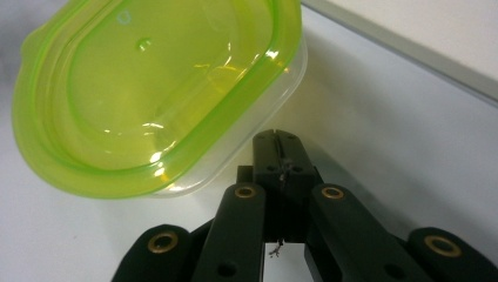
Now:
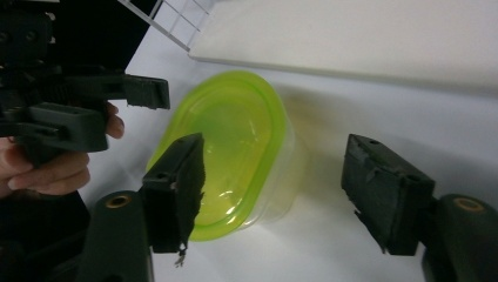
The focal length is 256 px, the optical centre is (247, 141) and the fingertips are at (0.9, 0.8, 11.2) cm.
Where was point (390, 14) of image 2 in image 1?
out of view
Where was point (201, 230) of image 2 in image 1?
[92, 177]
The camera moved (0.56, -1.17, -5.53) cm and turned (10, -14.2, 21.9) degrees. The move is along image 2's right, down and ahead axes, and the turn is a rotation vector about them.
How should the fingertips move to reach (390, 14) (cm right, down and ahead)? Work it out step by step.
In image 1: out of view, so can't triangulate
Depth by eye ≈ 16.0 cm
Right of the camera = (x − centre x) × depth / focal length = (390 − 247) × 16.0 / 256 = 8.9 cm
Down from the camera = (y − centre y) × depth / focal length = (14 − 141) × 16.0 / 256 = -7.9 cm
Offset = (right, down, depth) − fingertips = (8.9, -7.9, 16.0) − (0.9, 0.8, 11.2) = (8.0, -8.7, 4.8) cm
Between the fingers? no
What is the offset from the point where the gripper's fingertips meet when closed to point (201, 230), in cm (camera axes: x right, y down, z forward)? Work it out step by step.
In image 1: (92, 177)
Lens distortion: small
Corrected for the turn = (92, 177) rotated by (-10, 14.2, -21.9) degrees = (192, 259)
Parallax in y = 259 − 230 = 29 px
Pixels from centre = 259 − 141 = 118 px
Depth = (focal length × move down − pixels from centre × move ahead) / parallax = (256 × (-1.17) − 118 × (-5.53)) / 29 = (-299.52 − (-652.54)) / 29 = 353.02 / 29 = 12.2 cm
Right of the camera = (x − centre x) × depth / focal length = (201 − 247) × 12.2 / 256 = -2.2 cm
Down from the camera = (y − centre y) × depth / focal length = (230 − 141) × 12.2 / 256 = 4.2 cm
Offset = (right, down, depth) − fingertips = (-2.2, 4.2, 12.2) − (0.9, 0.8, 11.2) = (-3.1, 3.4, 1.0) cm
Between the fingers? no
